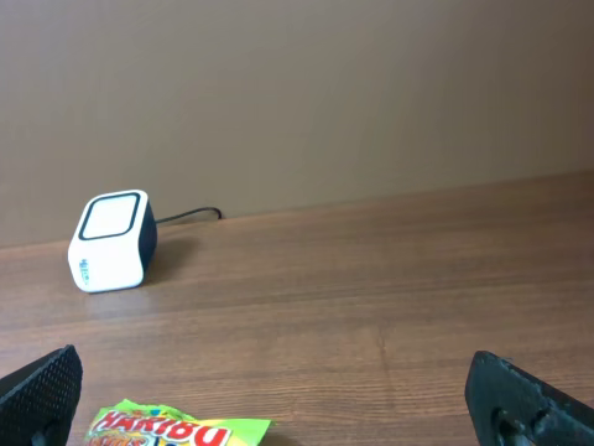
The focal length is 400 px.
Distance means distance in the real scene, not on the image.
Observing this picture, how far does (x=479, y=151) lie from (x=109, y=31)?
549 millimetres

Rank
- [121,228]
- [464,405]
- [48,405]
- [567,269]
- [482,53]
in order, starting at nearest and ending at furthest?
[48,405]
[464,405]
[567,269]
[121,228]
[482,53]

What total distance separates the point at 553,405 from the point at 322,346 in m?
0.303

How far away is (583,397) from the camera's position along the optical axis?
28.7 cm

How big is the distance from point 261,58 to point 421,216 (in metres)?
0.305

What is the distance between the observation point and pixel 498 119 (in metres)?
0.591

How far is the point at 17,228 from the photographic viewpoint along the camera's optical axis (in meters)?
0.639

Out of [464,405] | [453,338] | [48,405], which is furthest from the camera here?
[453,338]

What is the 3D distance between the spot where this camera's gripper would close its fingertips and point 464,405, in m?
0.250

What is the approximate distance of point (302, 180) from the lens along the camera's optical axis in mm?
621

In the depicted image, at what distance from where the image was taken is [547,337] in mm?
340

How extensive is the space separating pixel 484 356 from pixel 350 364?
0.261 meters

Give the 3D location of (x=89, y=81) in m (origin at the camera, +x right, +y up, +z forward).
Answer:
(-0.290, 0.198, 0.541)

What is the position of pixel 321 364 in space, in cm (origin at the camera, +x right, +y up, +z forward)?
(2.0, -12.0, 34.1)

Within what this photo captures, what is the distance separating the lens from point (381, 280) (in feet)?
1.438

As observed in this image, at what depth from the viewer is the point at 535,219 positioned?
517 millimetres

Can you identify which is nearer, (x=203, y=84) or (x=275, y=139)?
(x=203, y=84)

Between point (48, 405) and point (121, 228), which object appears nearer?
point (48, 405)

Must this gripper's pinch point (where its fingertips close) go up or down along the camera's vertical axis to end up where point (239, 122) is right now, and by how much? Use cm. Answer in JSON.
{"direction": "up", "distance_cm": 18.0}

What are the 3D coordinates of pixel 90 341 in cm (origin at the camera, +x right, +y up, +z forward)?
(-21.5, -12.3, 40.5)

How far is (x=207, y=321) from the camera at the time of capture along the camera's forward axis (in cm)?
41.2

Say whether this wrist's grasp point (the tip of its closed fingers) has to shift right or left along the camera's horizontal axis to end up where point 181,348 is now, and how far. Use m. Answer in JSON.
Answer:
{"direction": "left", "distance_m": 0.105}

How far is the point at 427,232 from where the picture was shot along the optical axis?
0.521 m

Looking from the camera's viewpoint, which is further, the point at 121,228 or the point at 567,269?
the point at 121,228

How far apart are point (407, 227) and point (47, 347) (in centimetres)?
44.5

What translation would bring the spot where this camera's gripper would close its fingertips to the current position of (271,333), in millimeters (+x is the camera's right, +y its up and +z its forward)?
(-19, -71, 288)

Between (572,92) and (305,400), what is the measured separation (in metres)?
0.563
